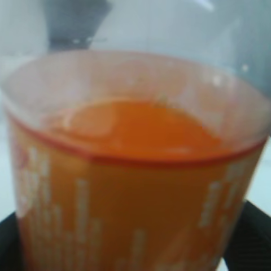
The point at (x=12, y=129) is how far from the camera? 36.2 centimetres
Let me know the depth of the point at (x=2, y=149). 34.1 centimetres
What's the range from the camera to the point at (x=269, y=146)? 36.9 centimetres
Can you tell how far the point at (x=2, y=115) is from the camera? 41.0 centimetres
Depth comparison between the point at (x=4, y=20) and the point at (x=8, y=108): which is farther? the point at (x=4, y=20)
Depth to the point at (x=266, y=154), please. 35.3 centimetres
